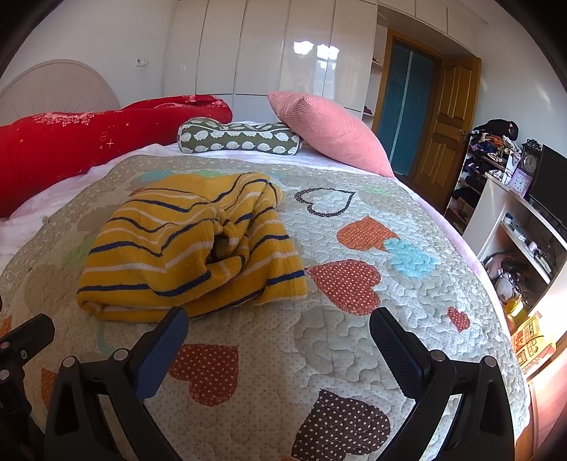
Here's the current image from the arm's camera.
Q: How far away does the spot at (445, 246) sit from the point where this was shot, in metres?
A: 0.333 metres
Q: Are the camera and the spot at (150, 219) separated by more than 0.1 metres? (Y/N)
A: Y
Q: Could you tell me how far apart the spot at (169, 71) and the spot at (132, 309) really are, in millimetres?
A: 2578 millimetres
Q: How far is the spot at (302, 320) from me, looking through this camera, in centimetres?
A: 20.0 centimetres
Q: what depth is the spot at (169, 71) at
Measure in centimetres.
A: 155.0 centimetres
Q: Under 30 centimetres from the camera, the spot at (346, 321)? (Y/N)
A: Y
